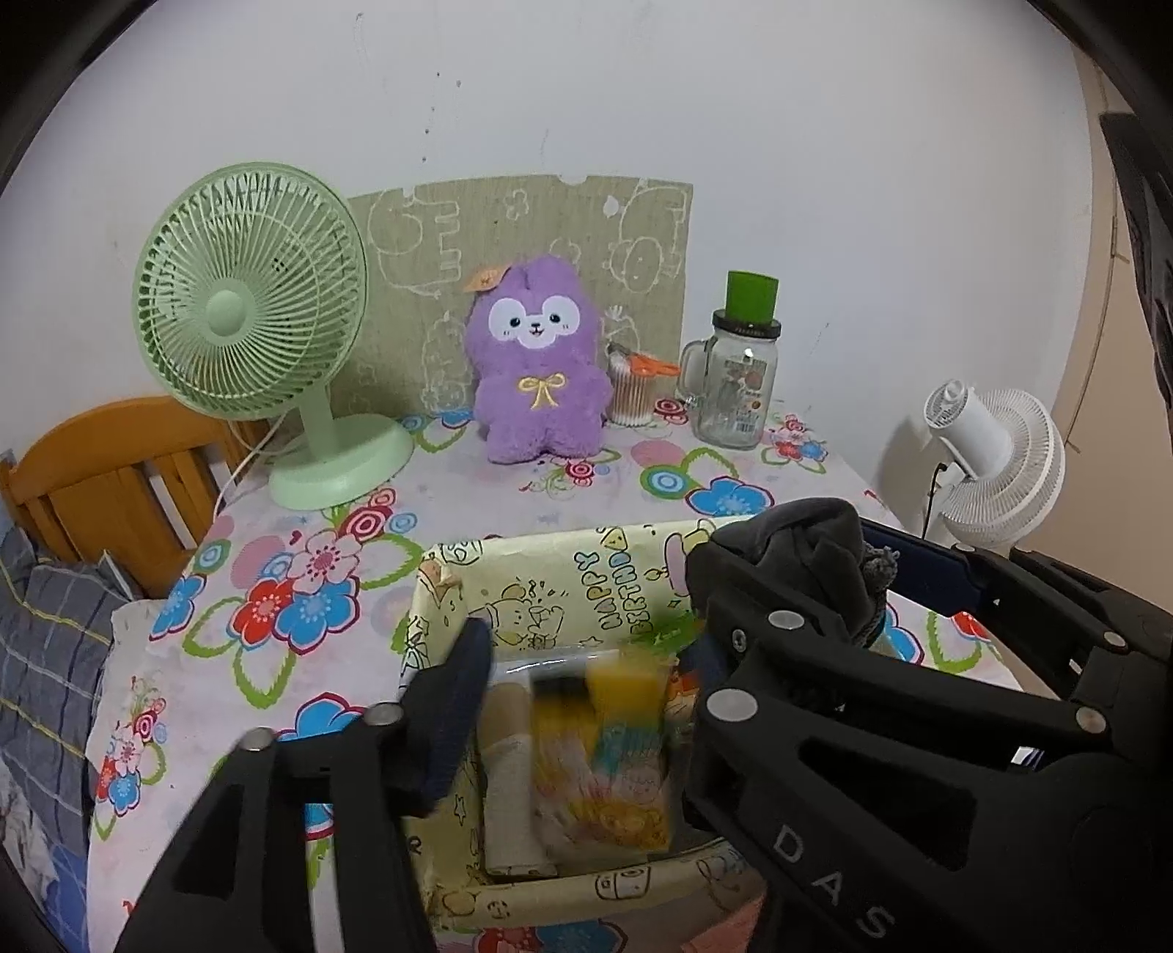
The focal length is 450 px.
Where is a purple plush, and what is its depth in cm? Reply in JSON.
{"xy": [531, 339], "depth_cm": 40.6}
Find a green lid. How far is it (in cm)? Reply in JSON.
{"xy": [751, 295], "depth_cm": 38.0}
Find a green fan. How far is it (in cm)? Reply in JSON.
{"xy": [250, 286], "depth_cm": 21.7}
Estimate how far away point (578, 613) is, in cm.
22.7
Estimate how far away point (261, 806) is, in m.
0.05
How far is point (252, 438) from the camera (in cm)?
45.9
